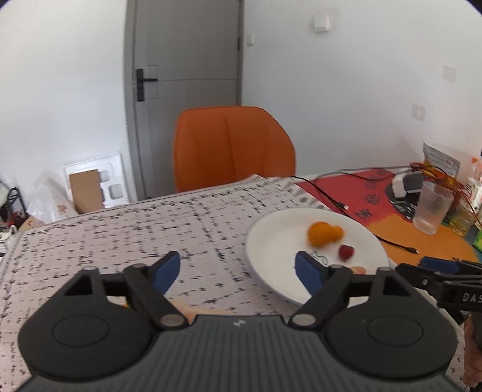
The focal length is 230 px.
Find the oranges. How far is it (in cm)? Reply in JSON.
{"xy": [323, 233], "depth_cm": 31.8}
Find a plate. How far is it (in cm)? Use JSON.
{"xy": [270, 256], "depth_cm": 31.1}
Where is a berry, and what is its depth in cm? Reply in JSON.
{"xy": [346, 251], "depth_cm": 30.1}
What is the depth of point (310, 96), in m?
1.043
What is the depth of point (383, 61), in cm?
61.5
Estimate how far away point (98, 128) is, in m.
1.289
